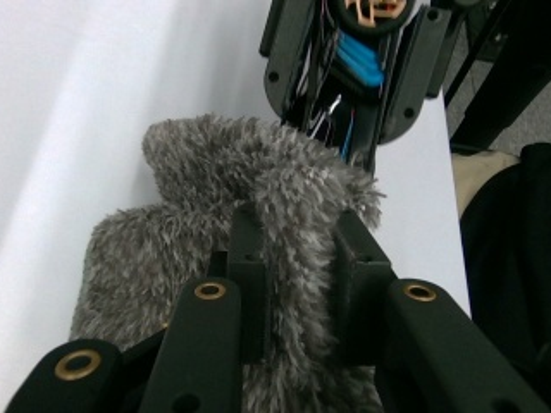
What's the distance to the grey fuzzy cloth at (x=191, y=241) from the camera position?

Somewhere near 12.1 centimeters.

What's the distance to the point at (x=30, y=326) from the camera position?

Somewhere near 16.1 centimeters.

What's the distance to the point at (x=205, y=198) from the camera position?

Somewhere near 13.0 centimeters.

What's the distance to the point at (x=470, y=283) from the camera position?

Somewhere near 29.2 centimeters.

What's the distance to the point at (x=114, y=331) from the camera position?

Somewhere near 11.7 centimeters.

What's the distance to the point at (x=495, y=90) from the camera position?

Somewhere near 44.2 centimeters.

